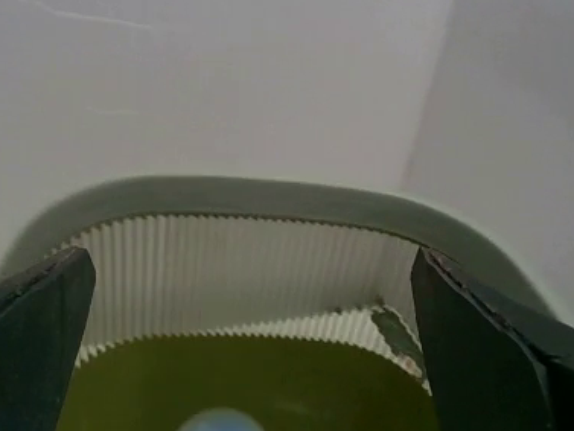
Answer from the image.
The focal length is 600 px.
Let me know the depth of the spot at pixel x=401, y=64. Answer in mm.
The spot at pixel x=401, y=64 sits about 592 mm away.
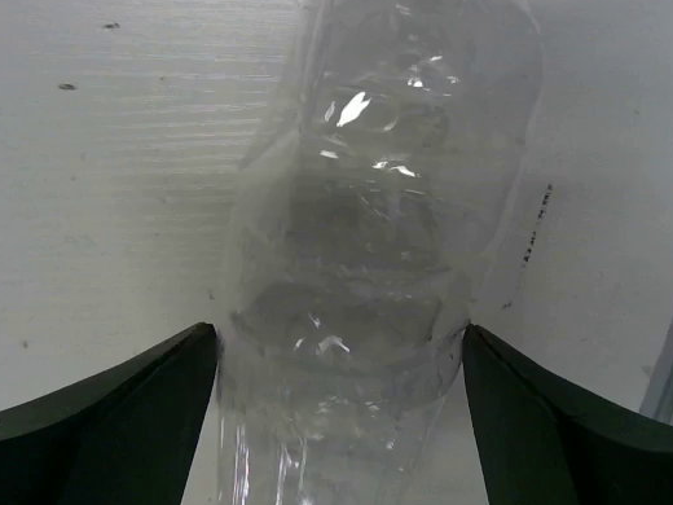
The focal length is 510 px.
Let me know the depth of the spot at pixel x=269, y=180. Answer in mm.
The spot at pixel x=269, y=180 sits about 150 mm away.
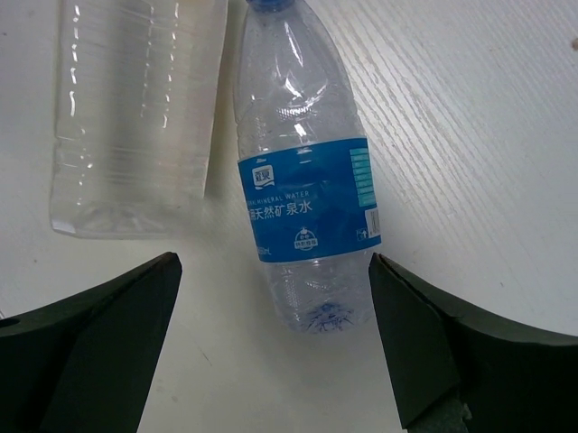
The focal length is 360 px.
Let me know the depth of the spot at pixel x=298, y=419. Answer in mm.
The spot at pixel x=298, y=419 sits about 277 mm away.
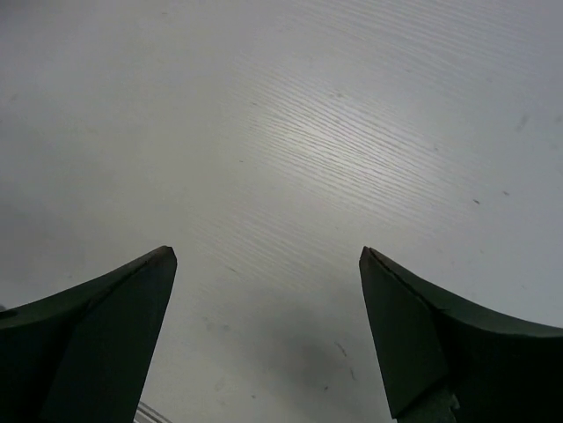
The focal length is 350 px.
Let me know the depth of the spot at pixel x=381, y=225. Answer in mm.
The spot at pixel x=381, y=225 sits about 283 mm away.
